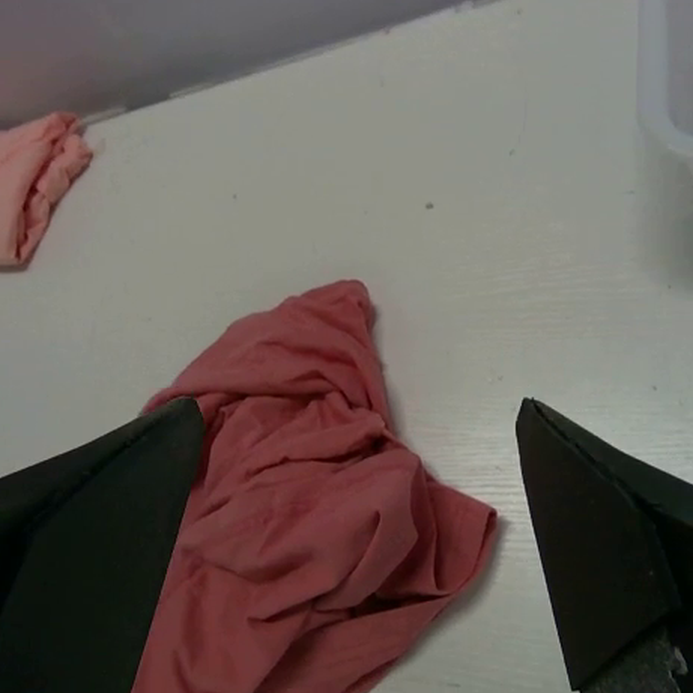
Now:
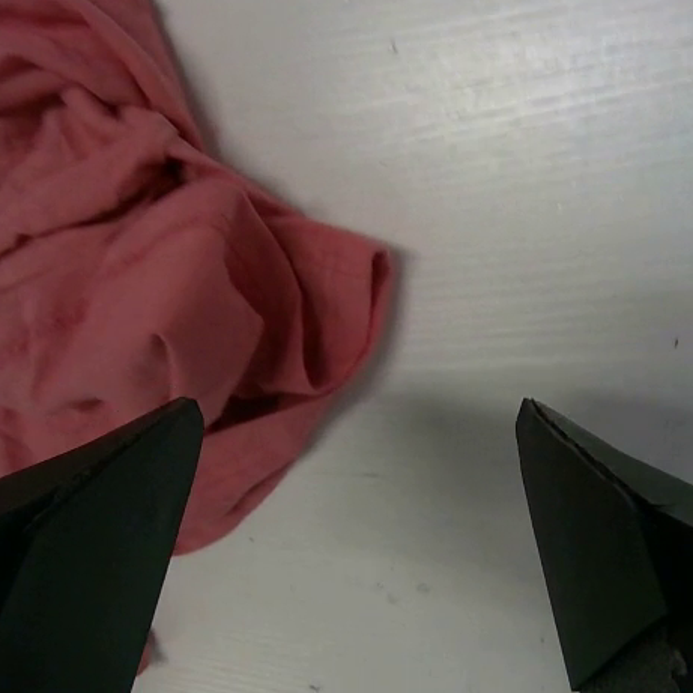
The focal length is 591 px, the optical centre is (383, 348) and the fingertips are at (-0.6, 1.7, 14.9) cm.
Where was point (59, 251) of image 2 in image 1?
[303, 471]
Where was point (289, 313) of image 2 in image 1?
[429, 540]
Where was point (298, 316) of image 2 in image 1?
[433, 544]
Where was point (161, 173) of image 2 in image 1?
[371, 444]
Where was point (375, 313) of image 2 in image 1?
[482, 552]
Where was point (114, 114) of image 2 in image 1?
[352, 410]
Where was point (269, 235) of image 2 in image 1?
[426, 490]
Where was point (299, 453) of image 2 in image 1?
[405, 653]
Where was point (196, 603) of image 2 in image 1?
out of view
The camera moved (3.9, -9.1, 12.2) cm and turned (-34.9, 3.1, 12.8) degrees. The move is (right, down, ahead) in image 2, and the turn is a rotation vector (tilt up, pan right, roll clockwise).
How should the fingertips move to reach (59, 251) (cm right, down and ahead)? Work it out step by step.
Match in image 1: (303, 471)
Lens distortion: small
Corrected for the turn = (303, 471) rotated by (34.9, -3.1, -12.8) degrees = (252, 119)
Parallax in x = 252 - 59 = 193 px
Pixels from centre = 252 - 383 = -131 px
Depth = (focal length × move right - pixels from centre × move ahead) / parallax = (591 × 3.9 - (-131) × 12.2) / 193 = (2304.9 - (-1598.2)) / 193 = 3903.1 / 193 = 20.2 cm
Right of the camera ≈ -11.2 cm
Down from the camera ≈ -3.4 cm
From the fingertips = (right, down, depth) - fingertips = (-11.2, -3.4, 20.2) - (-0.6, 1.7, 14.9) = (-10.6, -5.1, 5.3) cm
Between the fingers? no
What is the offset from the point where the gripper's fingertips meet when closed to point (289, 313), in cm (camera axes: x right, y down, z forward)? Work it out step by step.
Match in image 1: (429, 540)
Lens distortion: small
Corrected for the turn = (429, 540) rotated by (34.9, -3.1, -12.8) degrees = (396, 160)
Parallax in y = 160 - 313 = -153 px
Pixels from centre = 160 - 348 = -188 px
Depth = (focal length × move down - pixels from centre × move ahead) / parallax = (591 × (-9.1) - (-188) × 12.2) / (-153) = (-5378.1 - (-2293.6)) / (-153) = -3084.5 / (-153) = 20.2 cm
Right of the camera = (x - centre x) × depth / focal length = (289 - 383) × 20.2 / 591 = -3.2 cm
Down from the camera = (y - centre y) × depth / focal length = (313 - 348) × 20.2 / 591 = -1.2 cm
From the fingertips = (right, down, depth) - fingertips = (-3.2, -1.2, 20.2) - (-0.6, 1.7, 14.9) = (-2.6, -2.9, 5.3) cm
Between the fingers? no
